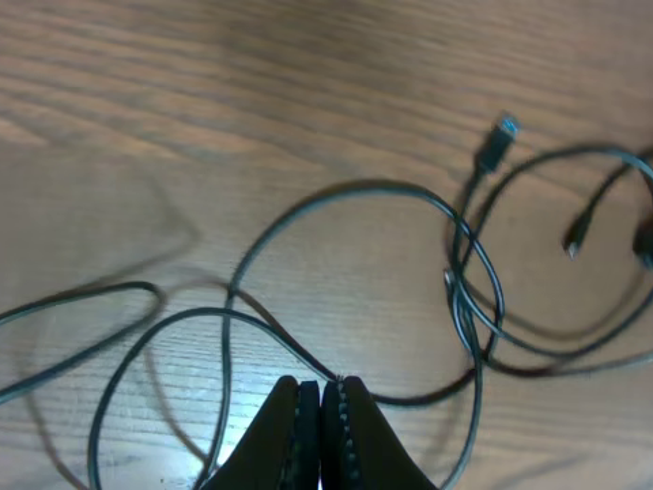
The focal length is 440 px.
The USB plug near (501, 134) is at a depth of 292 mm.
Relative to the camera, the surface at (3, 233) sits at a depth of 245 mm.
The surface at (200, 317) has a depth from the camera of 266 mm.
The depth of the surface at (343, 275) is 280 mm.
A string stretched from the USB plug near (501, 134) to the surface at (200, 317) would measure 226 mm.
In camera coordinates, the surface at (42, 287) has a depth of 250 mm.
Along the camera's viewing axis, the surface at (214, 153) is 263 mm out.
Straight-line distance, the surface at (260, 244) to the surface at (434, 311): 122 mm.
